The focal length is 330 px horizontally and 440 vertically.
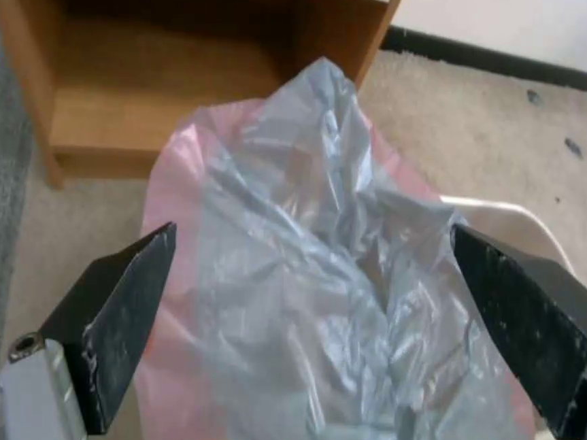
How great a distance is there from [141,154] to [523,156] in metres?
0.943

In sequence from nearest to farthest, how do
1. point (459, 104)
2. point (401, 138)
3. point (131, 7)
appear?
point (131, 7), point (401, 138), point (459, 104)

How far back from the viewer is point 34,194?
1.394 feet

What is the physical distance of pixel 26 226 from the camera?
40.6cm

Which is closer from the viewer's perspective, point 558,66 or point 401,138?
point 401,138

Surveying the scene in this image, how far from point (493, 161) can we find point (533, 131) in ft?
0.835

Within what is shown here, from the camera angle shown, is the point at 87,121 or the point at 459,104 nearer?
the point at 87,121

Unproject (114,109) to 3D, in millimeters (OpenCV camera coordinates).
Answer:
(-239, -111, 437)

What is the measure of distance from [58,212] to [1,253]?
0.227 ft

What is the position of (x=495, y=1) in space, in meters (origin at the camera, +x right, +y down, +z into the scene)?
(0.503, -0.410, 0.844)

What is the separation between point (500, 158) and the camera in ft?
2.829

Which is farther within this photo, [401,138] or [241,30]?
[401,138]

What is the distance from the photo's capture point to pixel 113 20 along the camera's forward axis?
495 mm

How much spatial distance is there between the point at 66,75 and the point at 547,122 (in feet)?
4.068

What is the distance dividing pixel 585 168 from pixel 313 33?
96.1cm

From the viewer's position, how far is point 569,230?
838 mm

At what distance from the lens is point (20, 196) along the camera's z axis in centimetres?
41.9

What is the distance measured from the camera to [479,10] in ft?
2.801

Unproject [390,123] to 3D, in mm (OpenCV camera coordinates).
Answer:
(217, -163, 755)

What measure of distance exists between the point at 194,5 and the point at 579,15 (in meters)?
1.048

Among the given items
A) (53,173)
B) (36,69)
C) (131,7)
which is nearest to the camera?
(36,69)

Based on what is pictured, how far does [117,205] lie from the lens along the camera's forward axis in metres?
0.455

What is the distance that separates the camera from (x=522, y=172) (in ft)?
2.857
